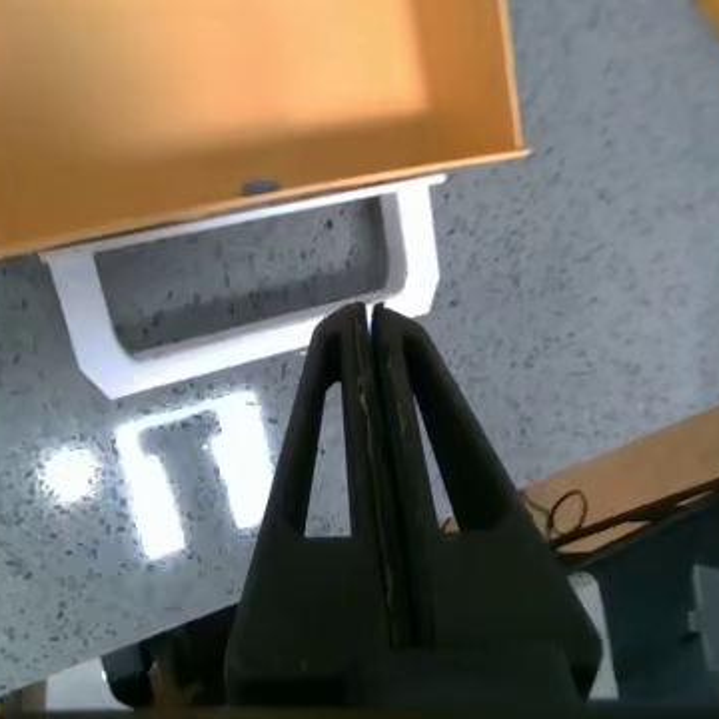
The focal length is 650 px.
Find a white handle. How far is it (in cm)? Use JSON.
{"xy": [122, 372], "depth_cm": 22.7}
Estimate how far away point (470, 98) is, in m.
0.26
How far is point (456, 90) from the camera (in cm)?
27.0
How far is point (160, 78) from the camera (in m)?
0.25
